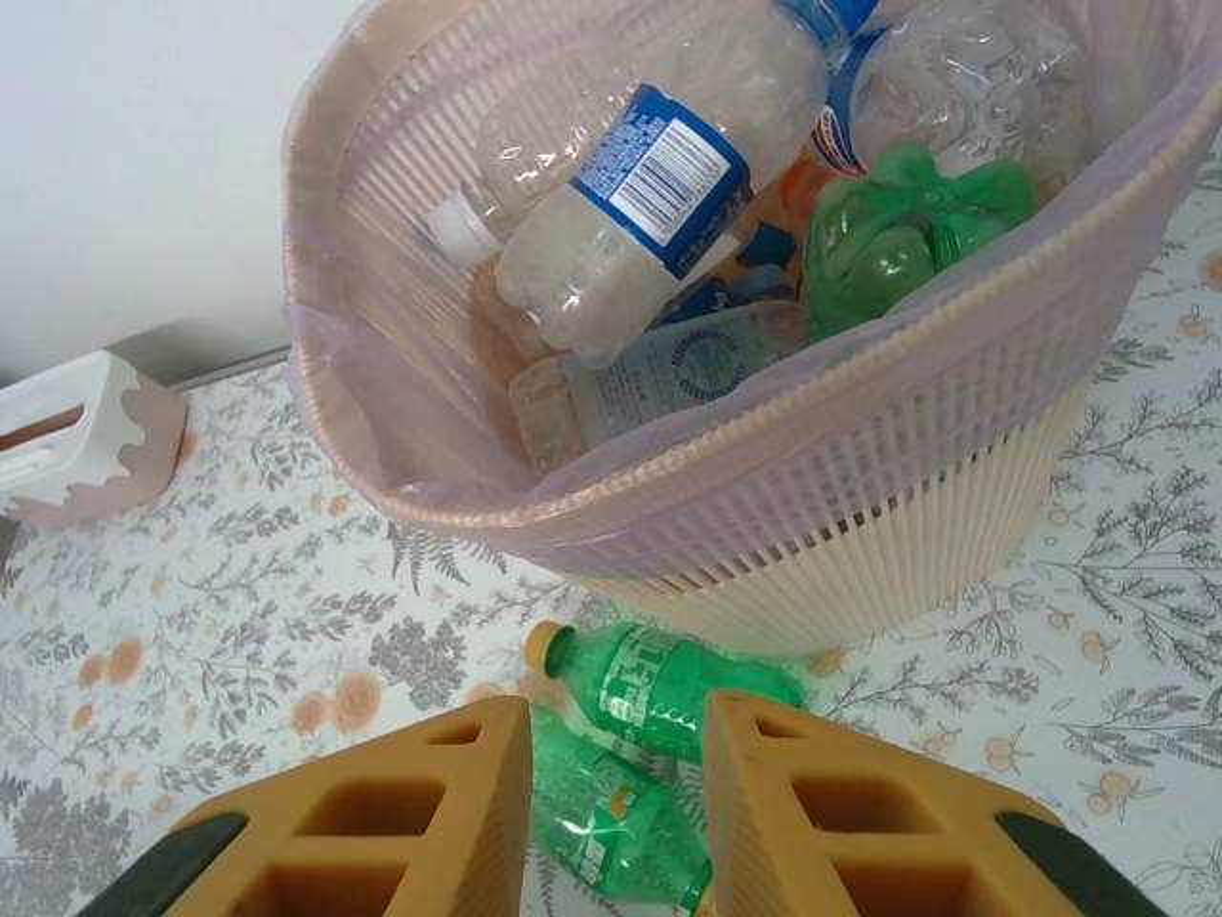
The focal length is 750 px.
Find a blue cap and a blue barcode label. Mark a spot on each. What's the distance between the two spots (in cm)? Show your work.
Blue cap: at (770, 247), depth: about 40.2 cm
Blue barcode label: at (663, 172), depth: about 24.0 cm
Offset across the image: about 7.1 cm
Depth offset = 40.2 - 24.0 = 16.2 cm
Distance = sqrt(offset across the image^2 + depth offset^2) = sqrt(7.1^2 + 16.2^2) = 17.7 cm
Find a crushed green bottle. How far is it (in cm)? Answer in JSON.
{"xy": [892, 228], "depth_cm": 19.2}
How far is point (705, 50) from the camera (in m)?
0.25
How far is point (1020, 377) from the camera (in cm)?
18.2
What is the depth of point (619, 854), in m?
0.36
